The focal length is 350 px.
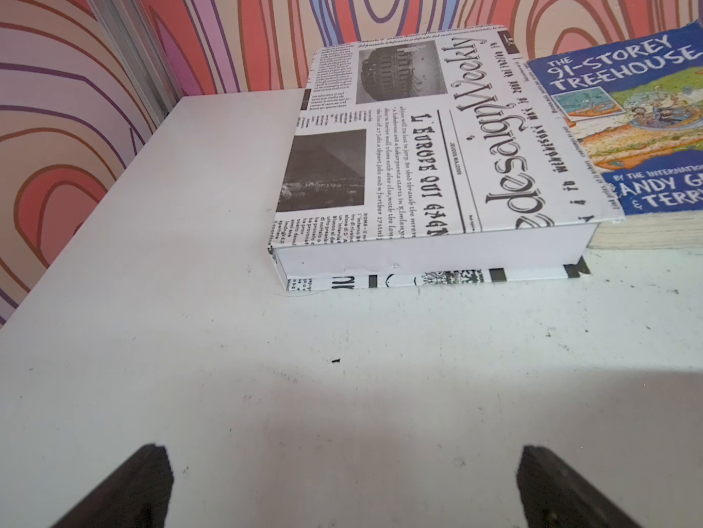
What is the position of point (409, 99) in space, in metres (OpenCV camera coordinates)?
(0.044, -0.114, 0.260)

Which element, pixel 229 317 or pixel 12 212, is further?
pixel 12 212

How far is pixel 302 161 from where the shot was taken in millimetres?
233

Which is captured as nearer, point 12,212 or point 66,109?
point 12,212

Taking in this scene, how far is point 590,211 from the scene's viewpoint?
171 mm

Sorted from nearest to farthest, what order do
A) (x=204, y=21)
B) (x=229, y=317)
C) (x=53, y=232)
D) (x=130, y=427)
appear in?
(x=130, y=427) < (x=229, y=317) < (x=53, y=232) < (x=204, y=21)

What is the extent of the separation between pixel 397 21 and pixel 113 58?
12.03 inches

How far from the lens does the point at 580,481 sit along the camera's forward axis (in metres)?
0.08

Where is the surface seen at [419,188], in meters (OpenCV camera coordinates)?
(0.039, -0.041, 0.200)

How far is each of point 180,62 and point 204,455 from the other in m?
0.42

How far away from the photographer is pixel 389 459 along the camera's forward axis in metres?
0.15

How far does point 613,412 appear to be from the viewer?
15.3cm

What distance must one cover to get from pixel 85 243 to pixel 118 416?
0.15 meters

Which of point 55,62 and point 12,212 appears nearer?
point 12,212

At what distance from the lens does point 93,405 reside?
0.616 feet

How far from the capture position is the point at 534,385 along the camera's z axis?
0.540 feet

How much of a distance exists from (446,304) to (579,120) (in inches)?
6.67

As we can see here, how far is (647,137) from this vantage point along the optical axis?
225mm

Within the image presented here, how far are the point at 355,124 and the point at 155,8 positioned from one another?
0.30 metres

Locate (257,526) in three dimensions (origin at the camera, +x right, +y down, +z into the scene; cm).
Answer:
(-4.0, 10.4, 14.4)

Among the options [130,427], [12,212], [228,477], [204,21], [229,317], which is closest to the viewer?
[228,477]

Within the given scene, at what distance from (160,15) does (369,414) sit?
0.45 metres

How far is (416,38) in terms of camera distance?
323mm
